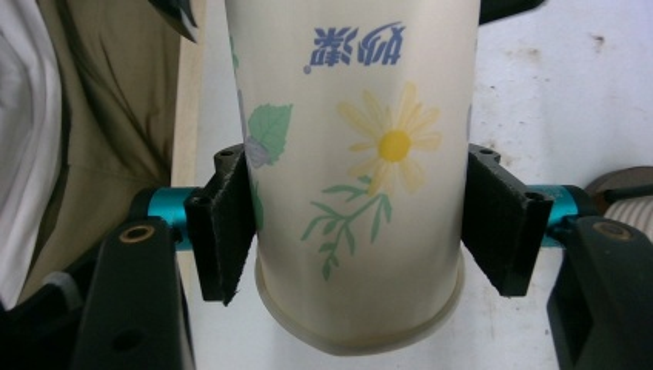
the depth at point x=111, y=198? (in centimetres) Approximately 26.1 cm
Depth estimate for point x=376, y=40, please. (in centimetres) Approximately 6.4 cm
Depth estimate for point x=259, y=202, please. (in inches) Approximately 3.5 in
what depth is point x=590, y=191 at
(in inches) Approximately 7.8 in
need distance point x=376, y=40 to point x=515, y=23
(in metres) Approximately 0.208 m
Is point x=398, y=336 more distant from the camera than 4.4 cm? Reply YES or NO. YES
